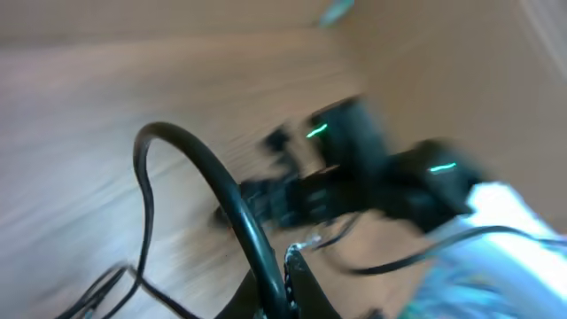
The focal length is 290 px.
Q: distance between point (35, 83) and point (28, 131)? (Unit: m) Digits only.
0.081
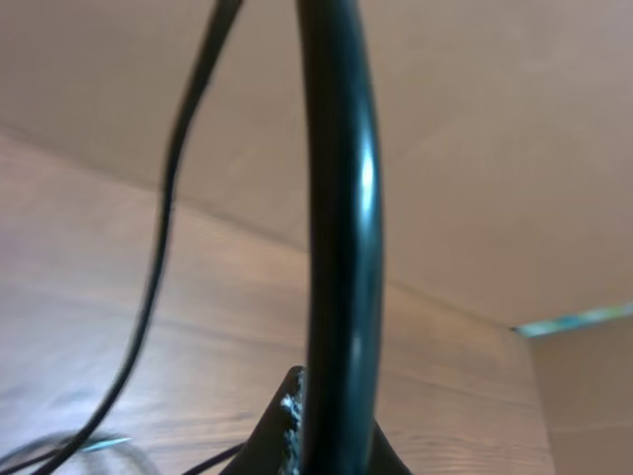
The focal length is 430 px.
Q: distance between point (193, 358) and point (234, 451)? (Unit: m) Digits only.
0.116
